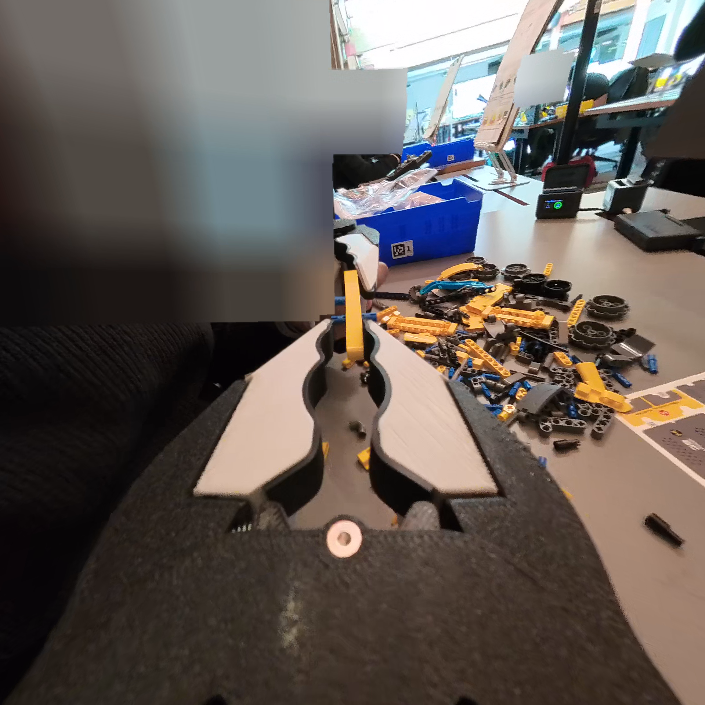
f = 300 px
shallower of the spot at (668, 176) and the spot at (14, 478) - The spot at (14, 478).
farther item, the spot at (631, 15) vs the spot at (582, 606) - The spot at (631, 15).
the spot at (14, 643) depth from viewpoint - 6.8 inches.
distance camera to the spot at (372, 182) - 78.1 inches.
